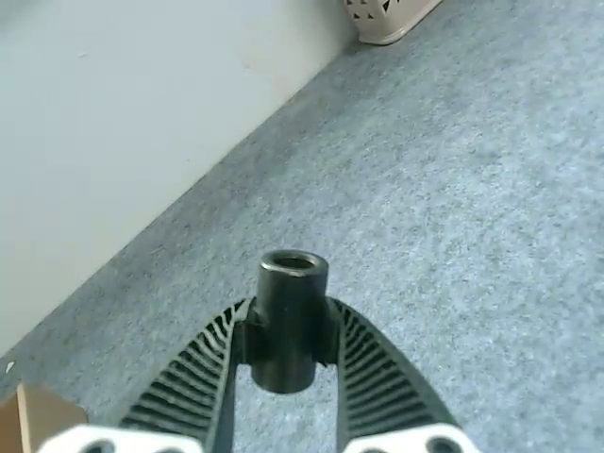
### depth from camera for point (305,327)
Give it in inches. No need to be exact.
4 in.

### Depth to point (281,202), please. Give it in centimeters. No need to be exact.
35 cm.

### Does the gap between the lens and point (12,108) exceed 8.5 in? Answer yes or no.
Yes.

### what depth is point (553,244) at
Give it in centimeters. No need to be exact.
21 cm.

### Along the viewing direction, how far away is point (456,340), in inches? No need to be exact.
8 in.

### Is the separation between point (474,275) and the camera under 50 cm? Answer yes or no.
Yes.

